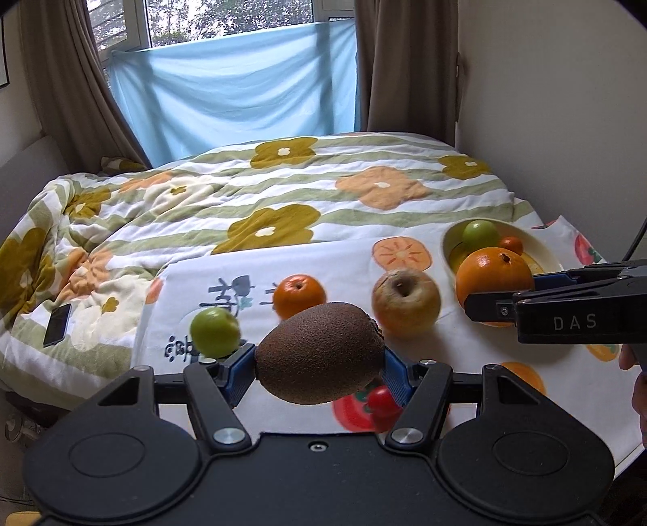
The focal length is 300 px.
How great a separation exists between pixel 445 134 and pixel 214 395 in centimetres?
169.3

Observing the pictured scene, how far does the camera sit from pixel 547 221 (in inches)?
34.90

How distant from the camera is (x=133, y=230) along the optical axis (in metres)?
0.86

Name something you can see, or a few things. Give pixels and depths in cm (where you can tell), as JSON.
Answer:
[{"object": "dark phone", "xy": [57, 323]}, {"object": "red cherry tomato", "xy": [382, 402], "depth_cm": 24.1}, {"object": "flowered quilt", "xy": [282, 194], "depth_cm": 89.8}, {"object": "wrinkled yellow apple", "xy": [405, 302], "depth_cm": 27.6}, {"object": "brown kiwi", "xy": [319, 356], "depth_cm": 12.4}]

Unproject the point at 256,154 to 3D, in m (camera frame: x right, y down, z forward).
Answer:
(-0.258, -0.521, 1.155)

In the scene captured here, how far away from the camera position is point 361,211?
0.81 m

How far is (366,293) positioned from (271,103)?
4.630ft

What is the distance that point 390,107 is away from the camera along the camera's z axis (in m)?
1.31

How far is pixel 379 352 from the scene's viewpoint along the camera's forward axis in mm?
131

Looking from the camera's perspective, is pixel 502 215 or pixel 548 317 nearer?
pixel 548 317

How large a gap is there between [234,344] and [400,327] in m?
0.17

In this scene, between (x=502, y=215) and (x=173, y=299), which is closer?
(x=173, y=299)

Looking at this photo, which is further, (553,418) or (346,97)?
(346,97)

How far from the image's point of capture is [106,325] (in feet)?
1.86

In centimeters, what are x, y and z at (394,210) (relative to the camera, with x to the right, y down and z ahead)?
(21.6, -20.1, 82.4)

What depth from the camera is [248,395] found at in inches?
10.74

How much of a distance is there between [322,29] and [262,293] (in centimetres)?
148.6

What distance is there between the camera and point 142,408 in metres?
0.07
